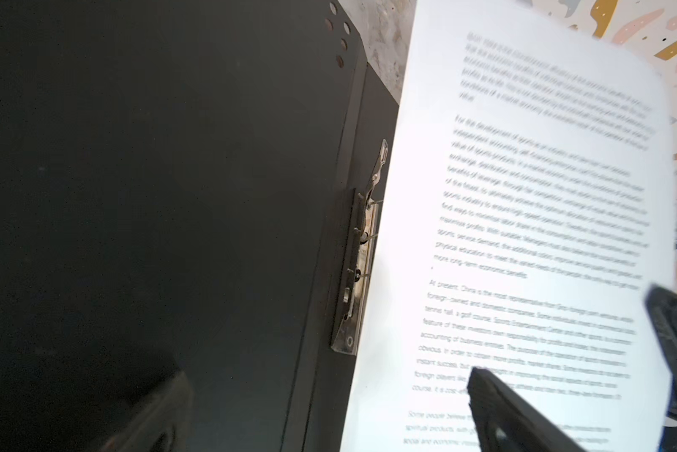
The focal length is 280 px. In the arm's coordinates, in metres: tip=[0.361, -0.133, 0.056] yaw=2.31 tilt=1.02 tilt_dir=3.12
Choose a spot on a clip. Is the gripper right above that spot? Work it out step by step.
Clip: at (356, 269)
Going straight down, the gripper lands at: (257, 371)
Gap right in the image ≈ 0.067 m
Gap up in the image ≈ 0.042 m
Image right, in the arm's axes = (cos(yaw), sin(yaw)) = (cos(2.31), sin(2.31)) = (-0.674, 0.739)
Image up, in the arm's axes = (-sin(yaw), cos(yaw)) = (-0.739, -0.674)
Move = gap right × image right + gap up × image up = 0.067 × (-0.674, 0.739) + 0.042 × (-0.739, -0.674) = (-0.076, 0.021) m
Goal = tip + move = (0.361, -0.133) + (-0.076, 0.021) = (0.285, -0.112) m
Length of the move = √((-0.076)² + 0.021²) = 0.079 m
Lined up (within 0.02 m)? 0.079 ≥ 0.02, so no
